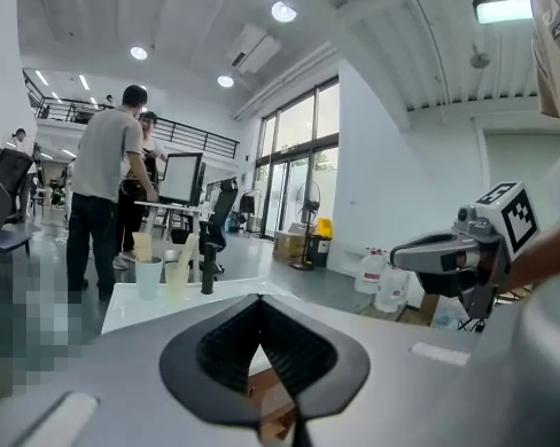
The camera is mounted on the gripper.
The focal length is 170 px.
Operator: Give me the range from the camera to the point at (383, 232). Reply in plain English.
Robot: I'd say 2.44 m.
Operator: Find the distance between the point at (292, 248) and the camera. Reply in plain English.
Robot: I'd estimate 3.11 m.
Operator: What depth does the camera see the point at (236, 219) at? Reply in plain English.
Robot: Estimated at 5.38 m.
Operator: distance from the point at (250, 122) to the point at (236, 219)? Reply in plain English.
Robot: Approximately 3.59 m.
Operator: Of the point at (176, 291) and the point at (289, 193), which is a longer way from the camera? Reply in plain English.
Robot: It would be the point at (289, 193).
